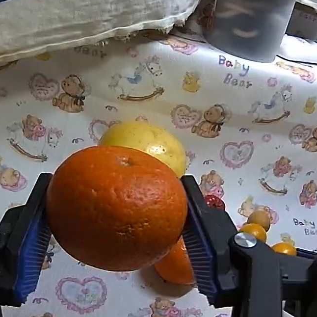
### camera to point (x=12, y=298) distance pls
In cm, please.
About 6.7 centimetres.

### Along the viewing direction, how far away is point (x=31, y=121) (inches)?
About 10.3 inches.

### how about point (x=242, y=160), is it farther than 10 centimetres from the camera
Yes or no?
Yes.

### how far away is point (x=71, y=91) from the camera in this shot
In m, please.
About 0.253 metres.

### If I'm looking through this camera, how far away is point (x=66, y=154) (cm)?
About 28.0 centimetres.

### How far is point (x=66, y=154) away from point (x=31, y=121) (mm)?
About 46 millimetres.

